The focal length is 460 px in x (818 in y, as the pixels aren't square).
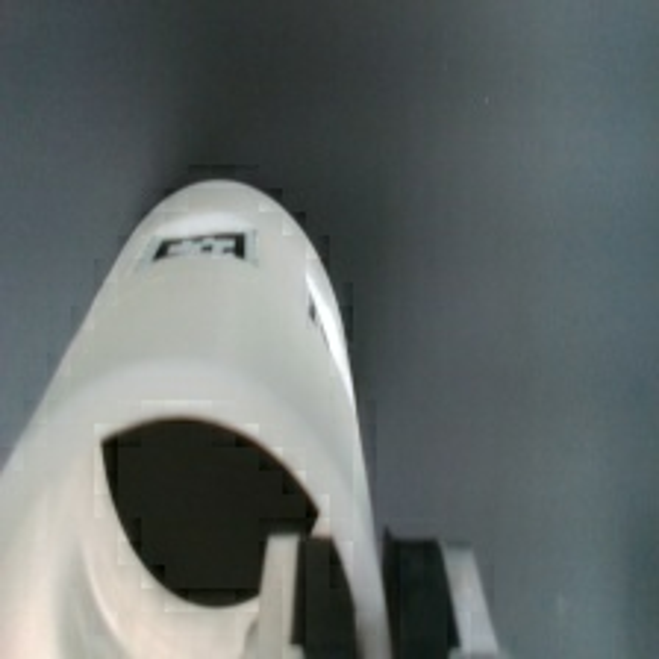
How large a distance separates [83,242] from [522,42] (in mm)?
154

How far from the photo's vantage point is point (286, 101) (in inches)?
6.16

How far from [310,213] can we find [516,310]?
0.260 ft

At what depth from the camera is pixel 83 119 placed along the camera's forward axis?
0.488 ft

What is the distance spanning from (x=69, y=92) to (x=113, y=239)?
29mm

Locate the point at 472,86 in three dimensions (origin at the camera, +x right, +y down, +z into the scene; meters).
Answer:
(0.049, -0.047, 0.164)

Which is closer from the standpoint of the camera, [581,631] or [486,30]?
[486,30]

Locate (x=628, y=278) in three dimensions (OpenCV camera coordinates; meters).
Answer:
(0.112, -0.010, 0.178)

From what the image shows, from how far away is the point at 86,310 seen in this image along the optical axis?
0.15 m

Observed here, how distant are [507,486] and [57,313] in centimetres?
16.2

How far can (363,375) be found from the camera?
16.7 cm

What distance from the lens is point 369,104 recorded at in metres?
0.16

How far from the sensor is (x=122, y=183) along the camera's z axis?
152 mm

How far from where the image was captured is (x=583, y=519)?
18.3 centimetres

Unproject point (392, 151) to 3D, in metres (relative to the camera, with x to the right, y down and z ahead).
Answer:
(0.020, -0.034, 0.162)

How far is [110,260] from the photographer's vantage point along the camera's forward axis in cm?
15.2

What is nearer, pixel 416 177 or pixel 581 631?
pixel 416 177

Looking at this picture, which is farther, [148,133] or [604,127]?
[604,127]

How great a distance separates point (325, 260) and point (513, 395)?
3.03 inches

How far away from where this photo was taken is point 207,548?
0.16 metres

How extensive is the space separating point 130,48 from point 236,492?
0.09 meters
